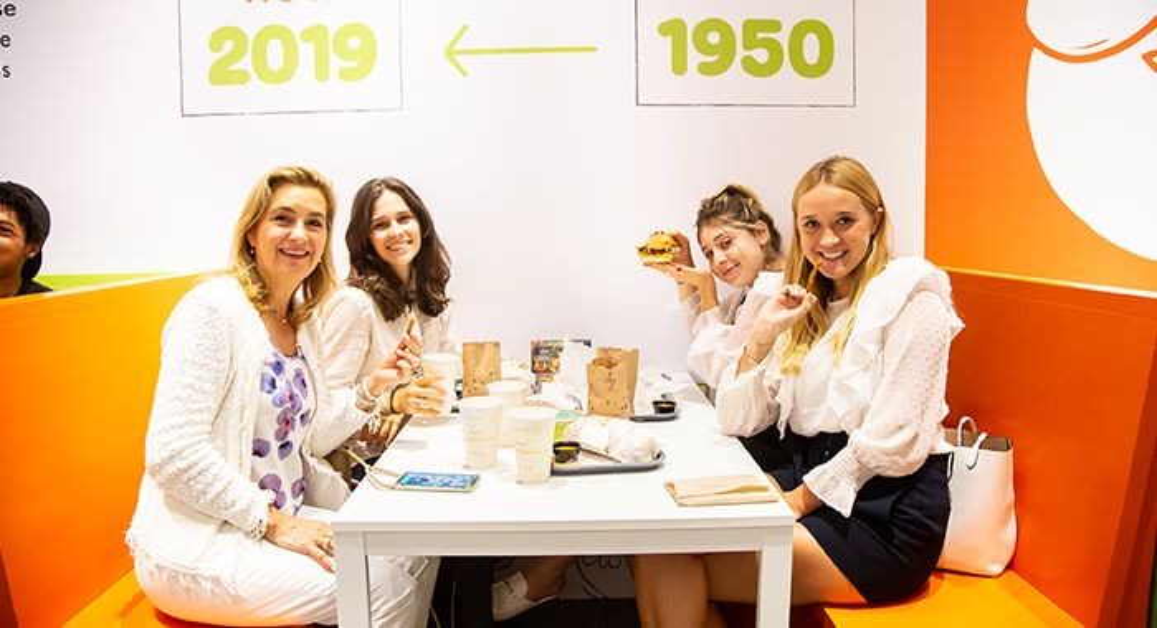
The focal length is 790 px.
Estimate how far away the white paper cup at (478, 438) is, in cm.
165.2
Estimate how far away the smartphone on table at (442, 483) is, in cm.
156.1
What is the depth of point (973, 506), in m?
1.840
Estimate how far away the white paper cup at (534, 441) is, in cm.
156.0
